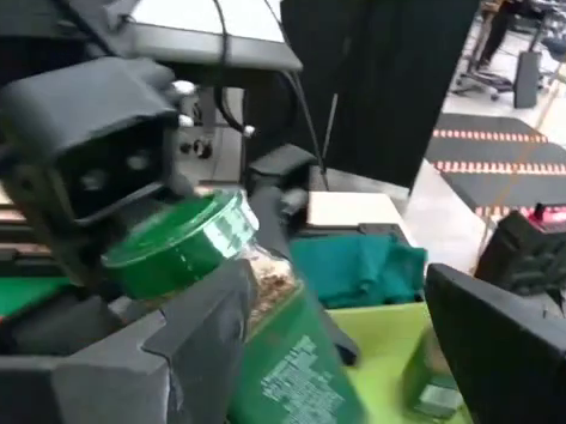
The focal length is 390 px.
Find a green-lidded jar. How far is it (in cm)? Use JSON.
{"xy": [198, 238], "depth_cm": 11.7}
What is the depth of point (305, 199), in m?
0.222
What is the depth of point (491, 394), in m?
0.078
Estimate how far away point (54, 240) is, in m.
0.157
